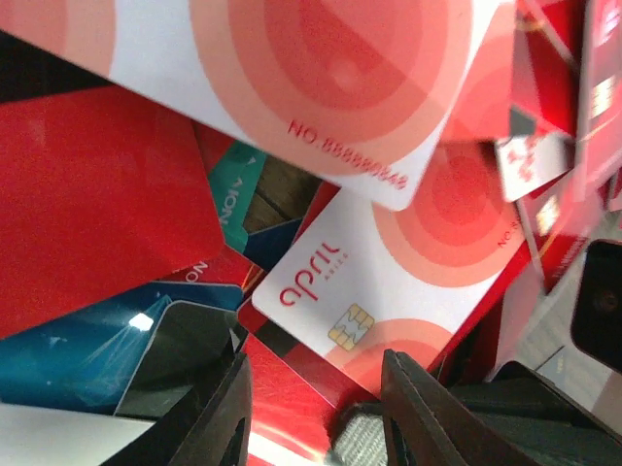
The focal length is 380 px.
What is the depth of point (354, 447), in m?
0.104
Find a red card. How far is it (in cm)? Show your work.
Location: (109, 211)
Edge pixels: (59, 95), (113, 294)
Apparent size = sqrt((113 - 59)**2 + (294 - 95)**2) = 206 px
Real size ~ 3.5 cm
Distance from the camera = focal length * real size / apparent size = 380 * 3.5 / 206 = 6.5 cm
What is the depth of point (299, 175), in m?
0.095
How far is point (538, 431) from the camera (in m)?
0.111
